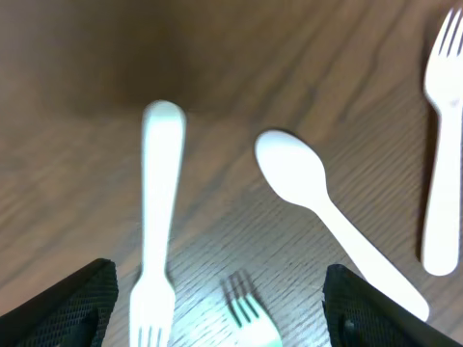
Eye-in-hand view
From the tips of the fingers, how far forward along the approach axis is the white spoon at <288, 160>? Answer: 0.106 meters.
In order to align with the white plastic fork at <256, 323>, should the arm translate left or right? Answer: Right.
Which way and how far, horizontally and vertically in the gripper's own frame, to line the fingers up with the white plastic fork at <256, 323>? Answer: Right by 0.024 meters, down by 0.101 meters.
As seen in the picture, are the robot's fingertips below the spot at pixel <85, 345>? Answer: No.
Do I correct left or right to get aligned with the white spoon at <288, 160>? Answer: Right.
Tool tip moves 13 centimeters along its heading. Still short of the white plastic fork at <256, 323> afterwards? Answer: No.
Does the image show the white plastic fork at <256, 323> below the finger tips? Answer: Yes.
